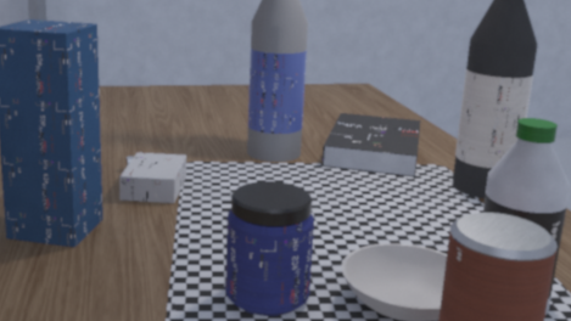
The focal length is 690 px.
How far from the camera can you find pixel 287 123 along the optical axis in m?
0.927

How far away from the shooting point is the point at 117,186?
2.707ft

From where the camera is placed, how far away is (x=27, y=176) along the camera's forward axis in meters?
0.651

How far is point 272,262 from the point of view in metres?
0.550

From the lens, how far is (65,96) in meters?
0.618

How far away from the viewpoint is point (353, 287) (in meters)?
0.569

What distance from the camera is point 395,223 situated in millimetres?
766

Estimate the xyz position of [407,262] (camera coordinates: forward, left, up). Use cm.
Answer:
(64.2, -11.1, -9.3)

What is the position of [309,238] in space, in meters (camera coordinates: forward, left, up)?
(0.565, -0.019, -0.064)

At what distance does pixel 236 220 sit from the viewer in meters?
0.558

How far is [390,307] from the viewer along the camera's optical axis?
548 mm
